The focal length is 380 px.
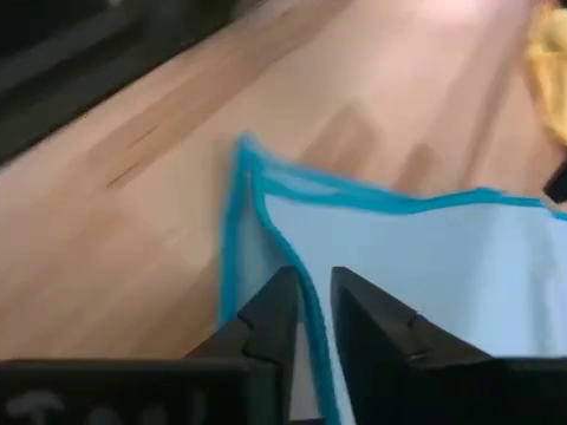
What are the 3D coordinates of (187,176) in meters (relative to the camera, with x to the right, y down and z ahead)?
(-0.030, -0.011, 0.120)

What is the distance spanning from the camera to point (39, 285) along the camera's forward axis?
0.090 metres

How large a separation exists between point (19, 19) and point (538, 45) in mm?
381

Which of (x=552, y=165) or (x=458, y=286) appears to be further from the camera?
(x=552, y=165)

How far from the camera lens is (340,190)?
0.158 meters

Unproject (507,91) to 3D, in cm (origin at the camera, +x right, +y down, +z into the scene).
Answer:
(16.7, -9.0, 28.8)

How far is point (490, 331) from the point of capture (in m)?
0.198

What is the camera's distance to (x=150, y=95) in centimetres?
11.9

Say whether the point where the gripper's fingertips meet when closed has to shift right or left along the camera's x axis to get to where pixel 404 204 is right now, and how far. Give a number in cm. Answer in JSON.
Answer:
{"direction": "right", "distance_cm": 4.8}

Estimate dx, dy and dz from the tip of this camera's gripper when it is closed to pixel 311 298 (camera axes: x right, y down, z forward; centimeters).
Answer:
(0.1, 1.1, 2.7)

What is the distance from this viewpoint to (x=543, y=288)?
243 millimetres

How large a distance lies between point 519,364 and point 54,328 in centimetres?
9.4

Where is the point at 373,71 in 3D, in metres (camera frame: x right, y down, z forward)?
(0.045, -0.071, 0.193)

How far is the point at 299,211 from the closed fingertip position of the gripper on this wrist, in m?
0.039

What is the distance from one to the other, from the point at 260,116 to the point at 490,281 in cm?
15.6

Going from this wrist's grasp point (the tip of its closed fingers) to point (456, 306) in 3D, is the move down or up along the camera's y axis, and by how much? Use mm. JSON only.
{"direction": "down", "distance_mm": 26}

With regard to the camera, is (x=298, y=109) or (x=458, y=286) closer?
(x=298, y=109)

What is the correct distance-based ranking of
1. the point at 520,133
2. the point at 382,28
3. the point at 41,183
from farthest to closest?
the point at 520,133
the point at 382,28
the point at 41,183

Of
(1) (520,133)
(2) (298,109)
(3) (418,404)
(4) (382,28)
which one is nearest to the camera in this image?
(3) (418,404)

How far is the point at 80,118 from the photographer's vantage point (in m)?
0.105

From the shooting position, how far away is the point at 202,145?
0.412ft

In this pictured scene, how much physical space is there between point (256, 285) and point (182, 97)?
6.6cm

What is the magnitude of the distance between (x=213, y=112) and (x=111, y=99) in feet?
0.108

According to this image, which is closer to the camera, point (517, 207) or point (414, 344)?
point (414, 344)

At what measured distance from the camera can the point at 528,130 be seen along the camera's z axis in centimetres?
29.4

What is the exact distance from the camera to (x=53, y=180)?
97mm

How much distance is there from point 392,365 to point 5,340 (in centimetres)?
8.4
